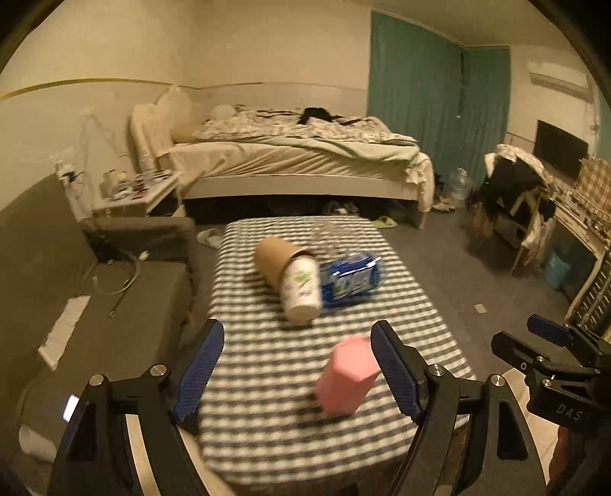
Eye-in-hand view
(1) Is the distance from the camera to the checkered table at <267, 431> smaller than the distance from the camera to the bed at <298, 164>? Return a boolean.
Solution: true
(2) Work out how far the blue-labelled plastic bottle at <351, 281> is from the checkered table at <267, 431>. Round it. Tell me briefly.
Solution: ~25 centimetres
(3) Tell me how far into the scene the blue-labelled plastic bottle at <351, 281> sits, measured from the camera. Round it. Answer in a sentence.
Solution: Its depth is about 36 centimetres.
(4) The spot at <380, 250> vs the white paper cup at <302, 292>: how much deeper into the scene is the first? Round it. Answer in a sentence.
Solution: Depth difference is 20 centimetres.
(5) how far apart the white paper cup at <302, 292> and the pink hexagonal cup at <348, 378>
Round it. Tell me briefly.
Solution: Around 16 centimetres.
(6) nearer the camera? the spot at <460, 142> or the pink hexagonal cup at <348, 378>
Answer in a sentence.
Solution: The nearer one is the pink hexagonal cup at <348, 378>.
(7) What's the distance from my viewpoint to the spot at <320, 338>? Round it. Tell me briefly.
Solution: Roughly 33 centimetres.
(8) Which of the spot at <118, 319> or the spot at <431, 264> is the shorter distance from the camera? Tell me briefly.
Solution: Looks like the spot at <118, 319>.
